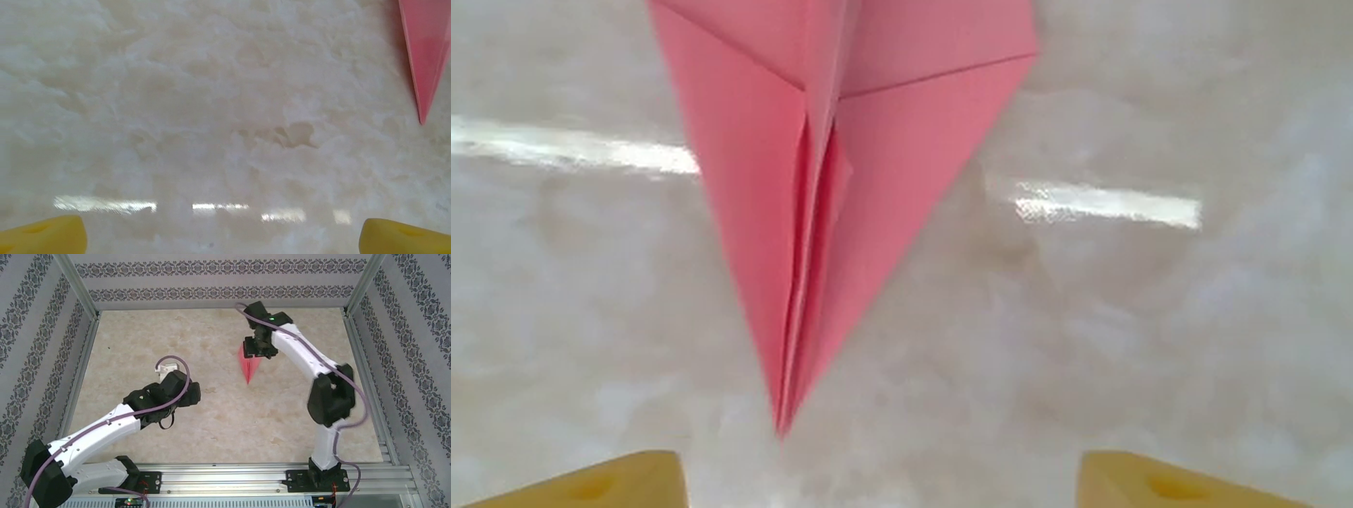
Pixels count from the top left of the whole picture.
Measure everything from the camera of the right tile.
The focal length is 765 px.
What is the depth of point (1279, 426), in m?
0.223
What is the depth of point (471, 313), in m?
0.217
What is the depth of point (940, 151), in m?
0.210
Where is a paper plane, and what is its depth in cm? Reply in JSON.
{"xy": [838, 75], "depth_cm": 20.6}
